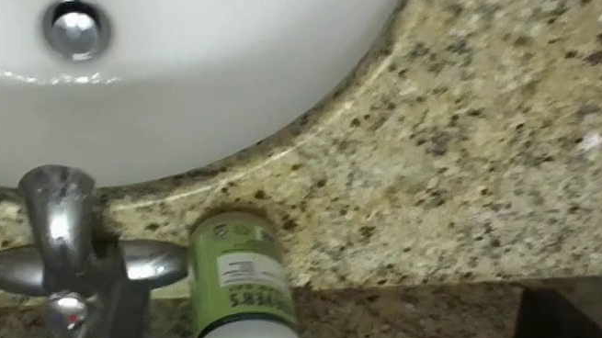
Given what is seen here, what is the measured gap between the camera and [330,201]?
0.497 m

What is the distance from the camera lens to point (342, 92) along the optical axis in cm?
44.8

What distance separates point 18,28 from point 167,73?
9.3 centimetres

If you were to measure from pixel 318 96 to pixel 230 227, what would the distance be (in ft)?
0.346

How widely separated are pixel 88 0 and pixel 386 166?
0.229 metres

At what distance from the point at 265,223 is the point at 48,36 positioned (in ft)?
0.635

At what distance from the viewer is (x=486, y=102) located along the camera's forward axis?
0.468 meters

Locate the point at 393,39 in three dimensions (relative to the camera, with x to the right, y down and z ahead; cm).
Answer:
(5.4, -7.7, 42.5)

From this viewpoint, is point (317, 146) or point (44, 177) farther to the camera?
point (317, 146)

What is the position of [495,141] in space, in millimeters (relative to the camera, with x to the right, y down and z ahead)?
(133, -18, 492)

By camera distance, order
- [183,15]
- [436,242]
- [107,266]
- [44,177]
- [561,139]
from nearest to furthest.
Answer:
[44,177] → [183,15] → [107,266] → [561,139] → [436,242]

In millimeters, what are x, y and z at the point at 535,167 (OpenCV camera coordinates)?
(167, 0, 514)

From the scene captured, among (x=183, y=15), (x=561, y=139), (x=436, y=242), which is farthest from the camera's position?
(x=436, y=242)

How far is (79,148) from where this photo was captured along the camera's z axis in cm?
44.8

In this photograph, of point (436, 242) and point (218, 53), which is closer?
point (218, 53)

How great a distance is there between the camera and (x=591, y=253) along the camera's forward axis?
583mm

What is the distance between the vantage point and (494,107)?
473mm

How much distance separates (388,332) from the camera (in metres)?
0.532

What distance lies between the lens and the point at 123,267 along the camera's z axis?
47.3 cm

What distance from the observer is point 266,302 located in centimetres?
41.2

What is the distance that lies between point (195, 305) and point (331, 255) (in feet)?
0.479

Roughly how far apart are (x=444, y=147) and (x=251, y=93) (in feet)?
0.463

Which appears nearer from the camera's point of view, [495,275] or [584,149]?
[584,149]
